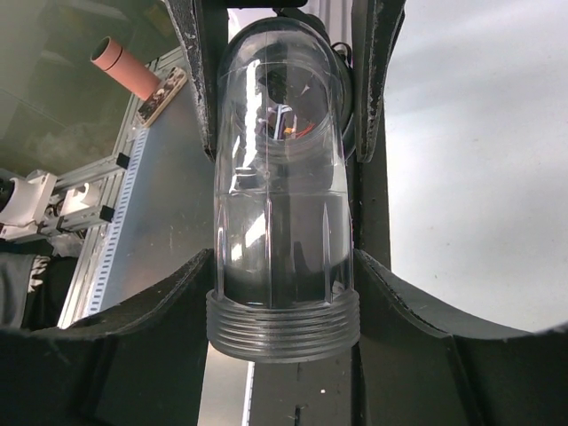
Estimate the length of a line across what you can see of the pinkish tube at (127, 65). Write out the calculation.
True span ≈ 6.1 cm
Endpoints: (116, 80), (134, 57)
Span in the image = √((134 − 116)² + (80 − 57)²) = 29 px
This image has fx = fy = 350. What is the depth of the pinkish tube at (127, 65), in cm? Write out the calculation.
Depth = focal length × true span / span in the image = 350 × 6.1 / 29 = 73.6 cm
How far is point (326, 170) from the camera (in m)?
0.123
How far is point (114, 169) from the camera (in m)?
0.750
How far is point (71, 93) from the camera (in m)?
1.881
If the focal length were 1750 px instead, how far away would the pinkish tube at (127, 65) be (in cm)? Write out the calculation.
Depth = focal length × true span / span in the image = 1750 × 6.1 / 29 = 368.1 cm
